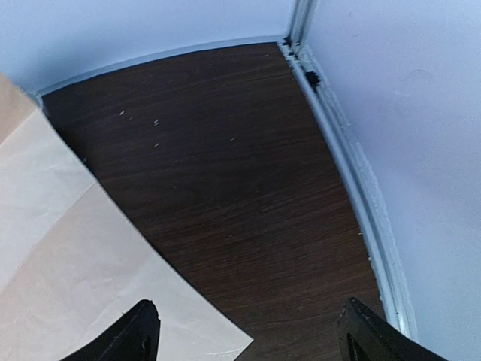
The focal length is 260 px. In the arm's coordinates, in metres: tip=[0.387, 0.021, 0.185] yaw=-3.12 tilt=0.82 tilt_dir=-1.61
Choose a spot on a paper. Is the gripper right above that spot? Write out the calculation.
Paper: at (77, 265)
Where the gripper would land: (238, 295)
Gap right in the image ≈ -0.194 m
Gap up in the image ≈ 0.021 m
Image right, in the arm's axes = (cos(yaw), sin(yaw)) = (cos(-3.12), sin(-3.12)) = (-1.000, -0.022)
Image up, in the arm's axes = (-sin(yaw), cos(yaw)) = (0.022, -1.000)
Move = gap right · image right + gap up · image up = -0.194 · (-1.000, -0.022) + 0.021 · (0.022, -1.000) = (0.194, -0.017) m
Target = tip + move = (0.387, 0.021) + (0.194, -0.017) = (0.581, 0.004) m
Distance to move = √(0.194² + (-0.017)²) = 0.195 m
Lined up (within 0.02 m)? 0.195 ≥ 0.02, so no
